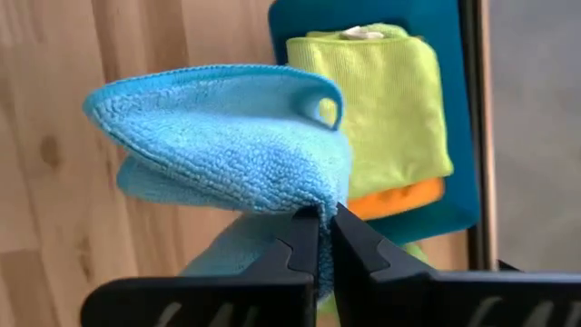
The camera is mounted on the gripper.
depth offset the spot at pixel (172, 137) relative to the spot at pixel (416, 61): -16.8 cm
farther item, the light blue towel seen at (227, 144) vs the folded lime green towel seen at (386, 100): the folded lime green towel
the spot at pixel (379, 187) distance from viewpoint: 28.8 cm
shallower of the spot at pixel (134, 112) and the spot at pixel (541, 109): the spot at pixel (134, 112)
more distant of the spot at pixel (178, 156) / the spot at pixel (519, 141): the spot at pixel (519, 141)
